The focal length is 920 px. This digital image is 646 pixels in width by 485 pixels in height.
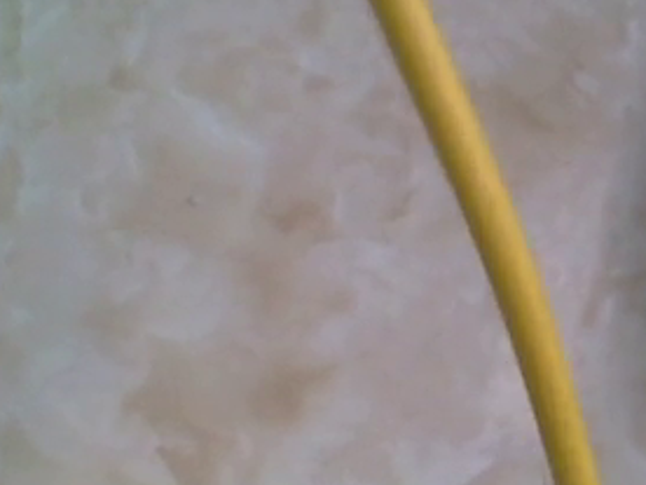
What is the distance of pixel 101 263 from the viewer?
0.313 m

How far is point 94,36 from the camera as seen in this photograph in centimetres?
35.9

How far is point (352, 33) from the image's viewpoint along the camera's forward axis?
0.402m

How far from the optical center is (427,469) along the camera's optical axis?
0.308 meters

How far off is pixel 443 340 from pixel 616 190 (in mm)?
123

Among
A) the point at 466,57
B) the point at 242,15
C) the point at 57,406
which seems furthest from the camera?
the point at 466,57

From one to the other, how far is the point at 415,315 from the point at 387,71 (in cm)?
11.6

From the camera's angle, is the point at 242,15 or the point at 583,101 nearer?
the point at 242,15

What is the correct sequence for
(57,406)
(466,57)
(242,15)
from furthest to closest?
(466,57) → (242,15) → (57,406)

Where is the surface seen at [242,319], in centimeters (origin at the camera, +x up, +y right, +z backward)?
(-2.6, -2.7, -31.7)

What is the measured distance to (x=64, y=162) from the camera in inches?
12.90

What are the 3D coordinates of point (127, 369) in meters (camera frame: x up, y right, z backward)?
(-0.040, -0.061, -0.297)

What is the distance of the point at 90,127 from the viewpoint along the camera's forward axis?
338mm

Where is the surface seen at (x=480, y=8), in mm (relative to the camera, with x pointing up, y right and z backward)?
(111, 76, -436)

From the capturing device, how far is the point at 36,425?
28.0 centimetres

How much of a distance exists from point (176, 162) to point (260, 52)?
0.068 metres

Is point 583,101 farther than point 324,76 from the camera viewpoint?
Yes

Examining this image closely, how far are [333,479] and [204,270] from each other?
0.083m

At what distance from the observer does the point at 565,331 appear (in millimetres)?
354

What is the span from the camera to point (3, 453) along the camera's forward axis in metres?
0.273

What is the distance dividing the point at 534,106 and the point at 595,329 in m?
0.111

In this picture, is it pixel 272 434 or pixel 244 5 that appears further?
pixel 244 5

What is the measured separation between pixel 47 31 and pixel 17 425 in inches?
6.04
